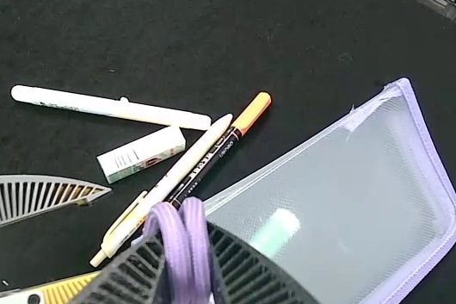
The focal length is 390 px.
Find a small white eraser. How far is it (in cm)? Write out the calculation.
Position in the image: (140, 154)
Edge pixels: (102, 171), (182, 135)
Apparent span = sqrt((182 - 102)**2 + (171 - 135)**2) = 88 px
Real span ~ 6.0 cm
Depth = focal length * real span / apparent span = 390 * 6.0 / 88 = 26.6 cm
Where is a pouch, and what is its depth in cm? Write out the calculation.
Position in the image: (356, 199)
Edge pixels: (304, 143), (402, 298)
Apparent span = sqrt((402 - 304)**2 + (298 - 143)**2) = 183 px
Real span ~ 12.7 cm
Depth = focal length * real span / apparent span = 390 * 12.7 / 183 = 27.1 cm
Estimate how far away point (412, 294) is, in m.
0.266
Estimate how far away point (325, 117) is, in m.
0.308
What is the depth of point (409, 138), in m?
0.307
